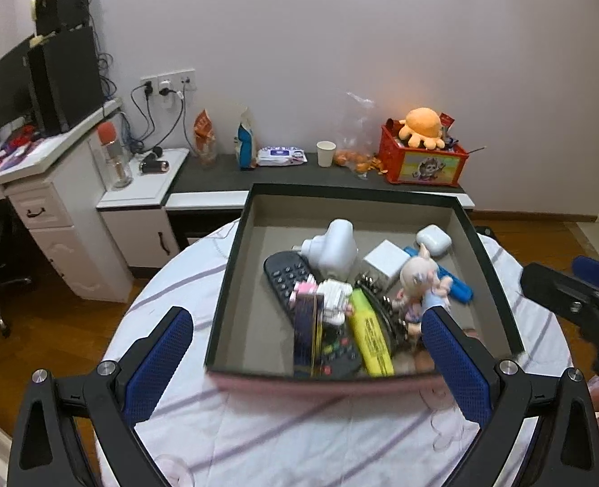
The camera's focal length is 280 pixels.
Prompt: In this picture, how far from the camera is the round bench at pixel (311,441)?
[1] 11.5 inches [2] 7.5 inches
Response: 2

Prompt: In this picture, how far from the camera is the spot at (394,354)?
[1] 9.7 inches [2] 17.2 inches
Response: 1

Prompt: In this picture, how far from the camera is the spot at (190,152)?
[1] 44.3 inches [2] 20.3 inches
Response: 1

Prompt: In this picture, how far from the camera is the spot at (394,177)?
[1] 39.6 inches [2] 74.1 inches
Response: 1

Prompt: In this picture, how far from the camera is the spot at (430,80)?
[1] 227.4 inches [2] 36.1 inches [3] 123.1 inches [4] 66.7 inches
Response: 2

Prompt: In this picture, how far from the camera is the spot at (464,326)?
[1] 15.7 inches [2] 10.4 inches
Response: 2

